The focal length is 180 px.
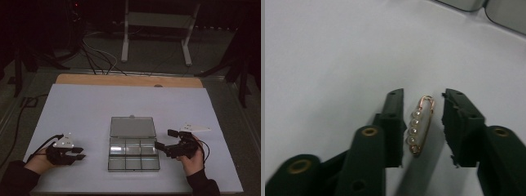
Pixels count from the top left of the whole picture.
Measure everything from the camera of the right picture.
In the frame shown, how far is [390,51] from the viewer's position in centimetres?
13.7

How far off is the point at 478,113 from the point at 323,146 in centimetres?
9.0

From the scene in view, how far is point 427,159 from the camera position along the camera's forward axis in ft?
0.35

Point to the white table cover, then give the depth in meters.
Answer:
(317,53), 0.138 meters

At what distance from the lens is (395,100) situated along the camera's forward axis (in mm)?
87

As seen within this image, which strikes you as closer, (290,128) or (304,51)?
(290,128)

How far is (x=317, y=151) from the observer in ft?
0.36

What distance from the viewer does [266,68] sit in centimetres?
13.3

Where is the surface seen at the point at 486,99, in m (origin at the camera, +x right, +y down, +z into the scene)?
(0.064, 0.001, 0.120)

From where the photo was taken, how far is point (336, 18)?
0.15 meters

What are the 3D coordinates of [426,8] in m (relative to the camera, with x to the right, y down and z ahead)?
(0.027, -0.079, 0.155)

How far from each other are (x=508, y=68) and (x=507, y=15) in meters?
0.04

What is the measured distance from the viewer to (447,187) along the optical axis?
99 mm

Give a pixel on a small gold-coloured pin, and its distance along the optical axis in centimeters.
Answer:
[420,124], 11.4 centimeters

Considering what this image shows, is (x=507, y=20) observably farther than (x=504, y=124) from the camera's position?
Yes

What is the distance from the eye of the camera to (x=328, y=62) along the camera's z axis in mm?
134

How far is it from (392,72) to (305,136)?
0.230ft

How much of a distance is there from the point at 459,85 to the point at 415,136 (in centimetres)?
4.9

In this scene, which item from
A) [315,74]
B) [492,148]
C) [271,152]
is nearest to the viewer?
[492,148]
